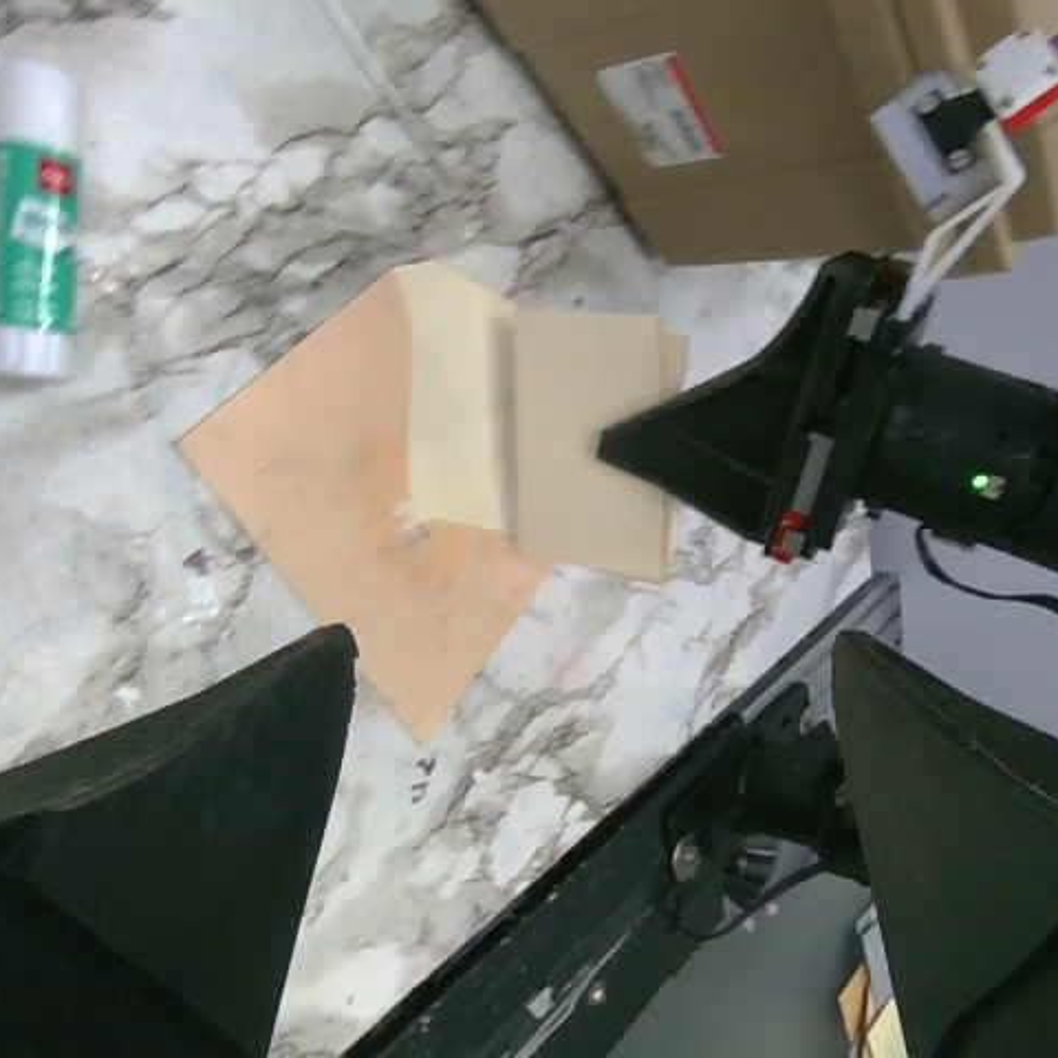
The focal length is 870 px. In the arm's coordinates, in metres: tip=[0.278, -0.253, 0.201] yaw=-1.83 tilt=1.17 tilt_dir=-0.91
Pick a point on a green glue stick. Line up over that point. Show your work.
Green glue stick: at (38, 100)
Spot straight below the gripper: (97, 583)
Gap right in the image ≈ -0.019 m
Gap up in the image ≈ 0.130 m
Image right, in the arm's axes = (cos(yaw), sin(yaw)) = (cos(-1.83), sin(-1.83)) = (-0.256, -0.967)
Image up, in the arm's axes = (-sin(yaw), cos(yaw)) = (0.967, -0.256)
Move = gap right · image right + gap up · image up = -0.019 · (-0.256, -0.967) + 0.130 · (0.967, -0.256) = (0.131, -0.015) m
New position = tip + move = (0.278, -0.253) + (0.131, -0.015) = (0.409, -0.268) m
Distance to move = √(0.131² + (-0.015)²) = 0.132 m
Lined up to begin with (within 0.02 m)? 0.132 ≥ 0.02, so no
